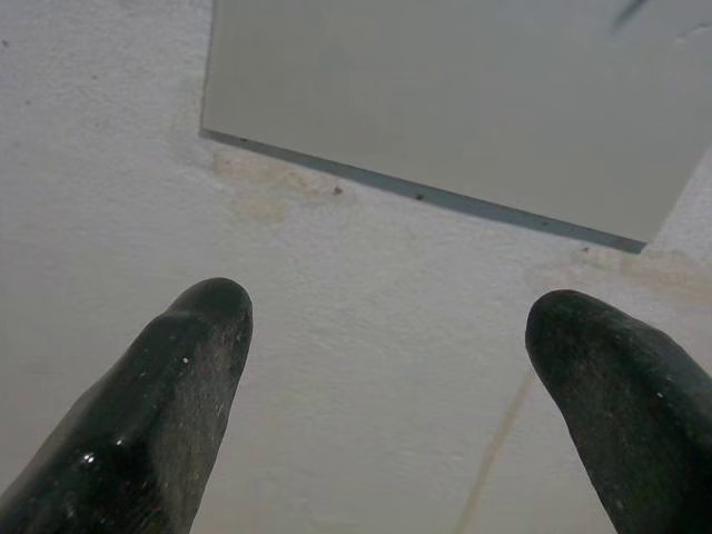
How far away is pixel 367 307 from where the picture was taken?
327 mm

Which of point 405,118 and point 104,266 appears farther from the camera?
point 104,266

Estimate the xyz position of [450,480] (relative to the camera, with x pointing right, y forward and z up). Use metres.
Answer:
(0.079, 0.399, -0.189)

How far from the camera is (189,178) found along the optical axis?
0.293 metres

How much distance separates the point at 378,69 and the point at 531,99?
8.8 centimetres

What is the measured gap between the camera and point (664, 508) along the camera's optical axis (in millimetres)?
63

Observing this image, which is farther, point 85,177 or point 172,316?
point 85,177

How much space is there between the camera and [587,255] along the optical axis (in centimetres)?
29.6

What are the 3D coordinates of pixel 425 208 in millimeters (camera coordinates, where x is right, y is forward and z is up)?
(41, 290, 37)

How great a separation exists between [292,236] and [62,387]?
0.838ft

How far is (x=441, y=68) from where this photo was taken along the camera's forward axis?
0.824 feet

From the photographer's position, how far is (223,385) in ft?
0.279

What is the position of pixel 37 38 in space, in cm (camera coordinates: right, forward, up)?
(-18.8, 26.2, 13.3)

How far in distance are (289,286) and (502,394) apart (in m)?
0.185

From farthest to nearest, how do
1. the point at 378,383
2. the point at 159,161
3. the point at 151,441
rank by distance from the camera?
the point at 378,383 > the point at 159,161 > the point at 151,441

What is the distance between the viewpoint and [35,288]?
0.340m

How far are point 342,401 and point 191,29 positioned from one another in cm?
28.1

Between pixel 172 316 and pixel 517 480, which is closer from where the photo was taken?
pixel 172 316

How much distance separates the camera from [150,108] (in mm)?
275

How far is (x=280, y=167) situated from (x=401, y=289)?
116mm

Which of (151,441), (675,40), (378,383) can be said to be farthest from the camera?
(378,383)

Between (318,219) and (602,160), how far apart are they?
0.580ft

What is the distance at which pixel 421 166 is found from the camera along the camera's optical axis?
27.6 cm
